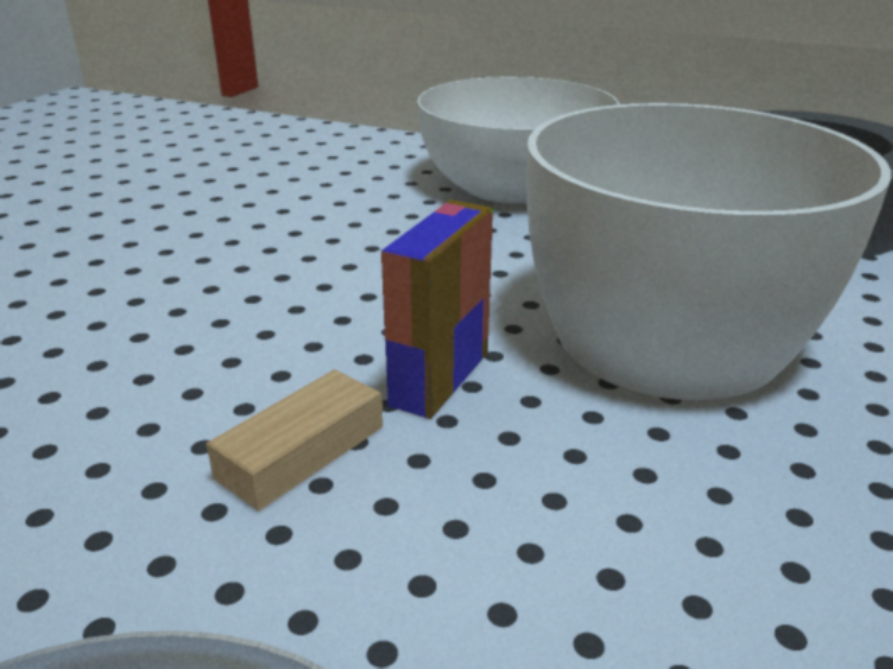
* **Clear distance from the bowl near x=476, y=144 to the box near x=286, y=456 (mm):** 197 millimetres
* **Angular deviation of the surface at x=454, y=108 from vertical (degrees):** 10°
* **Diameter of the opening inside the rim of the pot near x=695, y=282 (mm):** 127 millimetres
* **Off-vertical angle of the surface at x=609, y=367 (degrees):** 24°
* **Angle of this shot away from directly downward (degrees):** 59°
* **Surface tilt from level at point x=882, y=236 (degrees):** 90°
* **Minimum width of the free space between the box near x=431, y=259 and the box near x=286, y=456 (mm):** 11 millimetres
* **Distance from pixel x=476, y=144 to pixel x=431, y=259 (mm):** 198 millimetres
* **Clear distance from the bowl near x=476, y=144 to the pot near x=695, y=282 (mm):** 71 millimetres
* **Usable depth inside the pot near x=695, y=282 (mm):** 78 millimetres
